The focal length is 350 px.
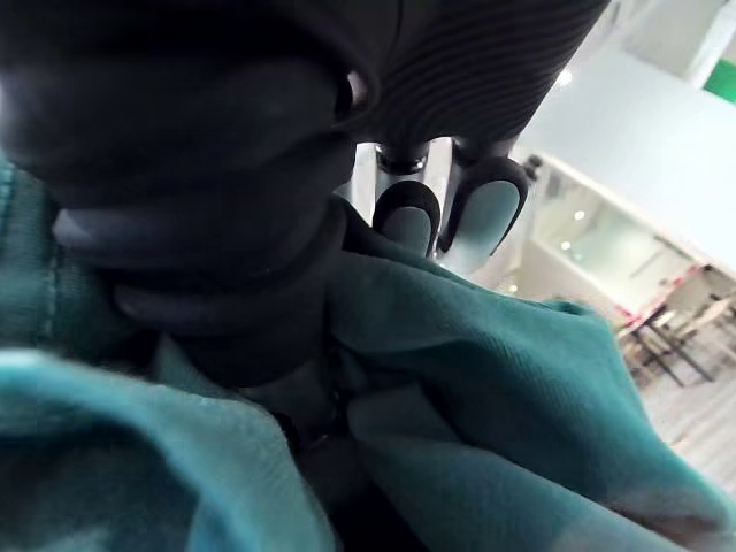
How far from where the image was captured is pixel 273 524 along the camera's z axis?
0.048 m

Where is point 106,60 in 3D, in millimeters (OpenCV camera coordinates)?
(-29, -26, 39)

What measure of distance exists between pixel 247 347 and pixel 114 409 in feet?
0.070

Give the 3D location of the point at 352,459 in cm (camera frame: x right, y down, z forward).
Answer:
(-0.2, 3.2, 6.4)

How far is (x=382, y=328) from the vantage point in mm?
65

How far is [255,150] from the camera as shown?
0.154 ft

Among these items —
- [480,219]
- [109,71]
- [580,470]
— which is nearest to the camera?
[109,71]

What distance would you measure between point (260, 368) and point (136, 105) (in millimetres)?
45

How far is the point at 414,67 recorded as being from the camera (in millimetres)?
66

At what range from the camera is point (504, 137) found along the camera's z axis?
0.294ft

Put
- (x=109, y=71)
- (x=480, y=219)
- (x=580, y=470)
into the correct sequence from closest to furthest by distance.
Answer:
1. (x=109, y=71)
2. (x=580, y=470)
3. (x=480, y=219)

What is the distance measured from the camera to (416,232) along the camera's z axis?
0.364 ft

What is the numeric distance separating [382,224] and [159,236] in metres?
0.072

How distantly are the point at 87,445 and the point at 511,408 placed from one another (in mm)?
69

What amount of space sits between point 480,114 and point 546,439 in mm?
69

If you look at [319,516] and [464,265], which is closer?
[319,516]

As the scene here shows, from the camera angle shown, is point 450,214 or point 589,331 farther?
point 450,214

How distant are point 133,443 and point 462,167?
0.326ft

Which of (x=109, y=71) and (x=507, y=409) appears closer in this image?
(x=109, y=71)

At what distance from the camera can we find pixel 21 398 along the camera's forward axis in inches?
1.92

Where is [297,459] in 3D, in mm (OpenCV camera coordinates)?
(-12, 32, 64)

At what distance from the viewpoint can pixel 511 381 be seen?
0.203 feet

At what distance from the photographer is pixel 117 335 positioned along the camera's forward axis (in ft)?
0.201
